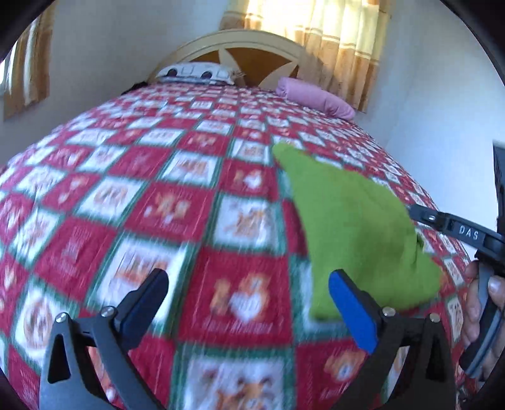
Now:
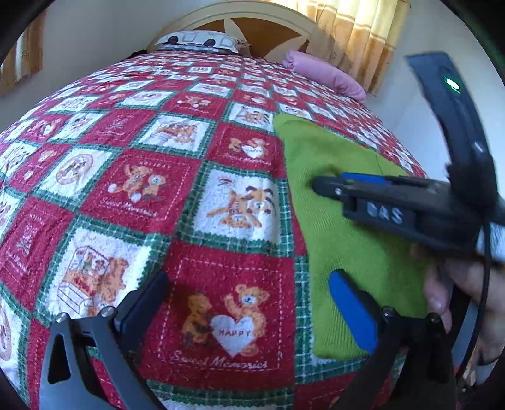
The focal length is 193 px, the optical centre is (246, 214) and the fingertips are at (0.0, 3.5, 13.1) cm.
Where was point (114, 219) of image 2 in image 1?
[154, 234]
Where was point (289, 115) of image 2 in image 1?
[284, 145]
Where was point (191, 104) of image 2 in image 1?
[200, 143]
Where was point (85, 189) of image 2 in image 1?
[125, 212]
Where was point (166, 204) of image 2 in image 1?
[193, 223]
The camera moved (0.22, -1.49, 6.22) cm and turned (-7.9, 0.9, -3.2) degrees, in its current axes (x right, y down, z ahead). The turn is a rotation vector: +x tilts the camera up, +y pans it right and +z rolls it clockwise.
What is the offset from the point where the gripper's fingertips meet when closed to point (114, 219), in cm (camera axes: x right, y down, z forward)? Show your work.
Same point in image 1: (154, 234)
Lens distortion: too large to triangulate
Depth ≈ 12.7 cm
Right of the camera ≈ -10.4 cm
Down from the camera ≈ 0.4 cm
From the fingertips = (right, down, depth) - fingertips = (-10.4, 0.4, 12.7) - (0.0, 3.5, 13.1) = (-10.4, -3.1, -0.4) cm
Would the fingertips close on that exact spot? no
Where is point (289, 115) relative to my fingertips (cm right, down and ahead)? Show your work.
Same point in image 1: (284, 145)
Lens distortion: too large to triangulate
Depth ≈ 26.8 cm
Right of the camera ≈ 6.8 cm
Down from the camera ≈ -15.5 cm
From the fingertips = (right, down, depth) - fingertips = (6.8, -15.5, 26.8) - (0.0, 3.5, 13.1) = (6.8, -19.0, 13.7) cm
Would the fingertips close on that exact spot? no
